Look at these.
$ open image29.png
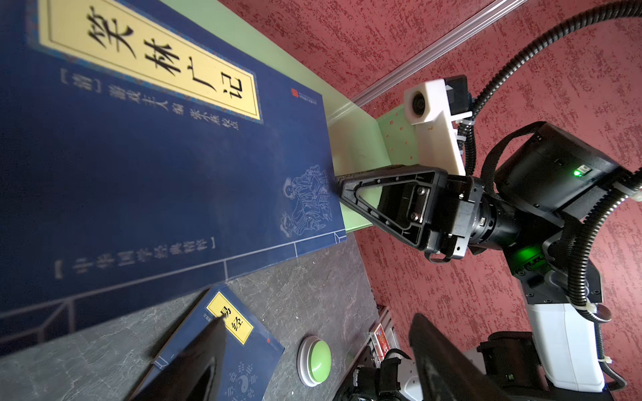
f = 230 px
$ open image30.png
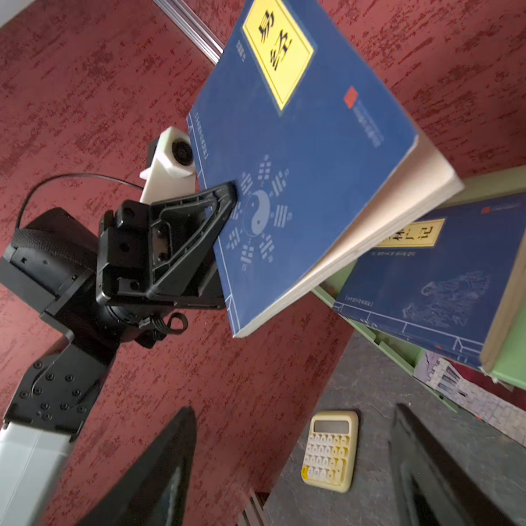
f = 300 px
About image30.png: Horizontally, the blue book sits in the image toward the right.
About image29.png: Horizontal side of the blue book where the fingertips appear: right
